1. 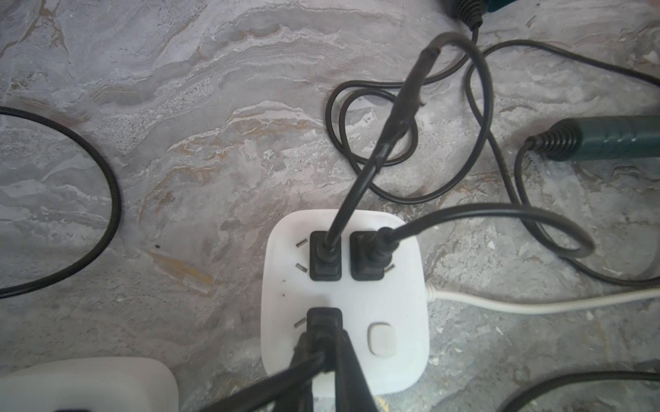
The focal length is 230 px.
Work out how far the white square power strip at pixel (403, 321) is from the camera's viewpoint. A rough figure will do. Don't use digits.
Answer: One hundred thirty-two millimetres.
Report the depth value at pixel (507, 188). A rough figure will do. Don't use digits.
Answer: One hundred ninety-one millimetres.
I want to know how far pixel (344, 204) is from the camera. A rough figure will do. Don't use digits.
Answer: Ninety millimetres.
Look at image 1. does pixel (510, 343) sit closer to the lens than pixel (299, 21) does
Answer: Yes.
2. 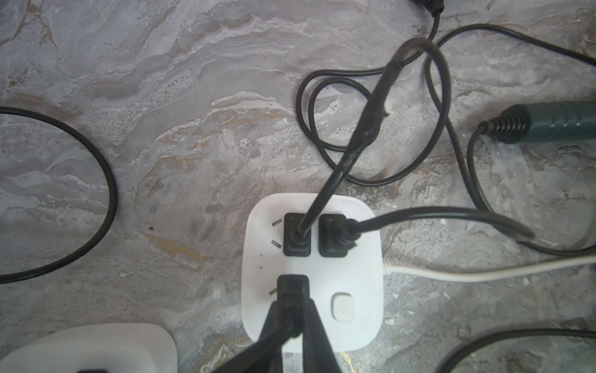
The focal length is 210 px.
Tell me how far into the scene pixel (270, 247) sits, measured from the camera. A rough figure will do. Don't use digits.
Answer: One hundred thirty-six millimetres.
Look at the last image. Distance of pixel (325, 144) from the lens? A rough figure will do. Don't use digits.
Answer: One hundred eighty-two millimetres.
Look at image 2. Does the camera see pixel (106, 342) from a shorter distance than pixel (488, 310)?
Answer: Yes.
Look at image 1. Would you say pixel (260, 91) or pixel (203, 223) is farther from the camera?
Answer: Pixel (260, 91).
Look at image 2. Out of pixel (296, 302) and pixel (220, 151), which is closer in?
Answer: Pixel (296, 302).
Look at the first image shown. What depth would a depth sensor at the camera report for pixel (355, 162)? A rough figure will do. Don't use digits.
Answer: One hundred eighty-one millimetres.
